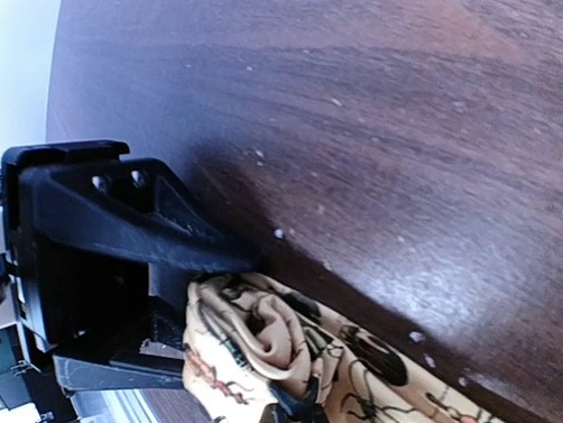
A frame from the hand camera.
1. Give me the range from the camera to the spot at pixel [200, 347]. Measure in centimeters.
Roughly 11.2 cm.
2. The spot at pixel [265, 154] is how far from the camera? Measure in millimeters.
Roughly 124 mm.
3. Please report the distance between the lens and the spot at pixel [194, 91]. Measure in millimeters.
Roughly 155 mm.
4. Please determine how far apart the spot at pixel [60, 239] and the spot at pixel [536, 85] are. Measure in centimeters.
Roughly 14.0 cm.
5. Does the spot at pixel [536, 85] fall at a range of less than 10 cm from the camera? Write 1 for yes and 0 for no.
1
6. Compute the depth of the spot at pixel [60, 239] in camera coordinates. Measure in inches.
Roughly 4.5 in.
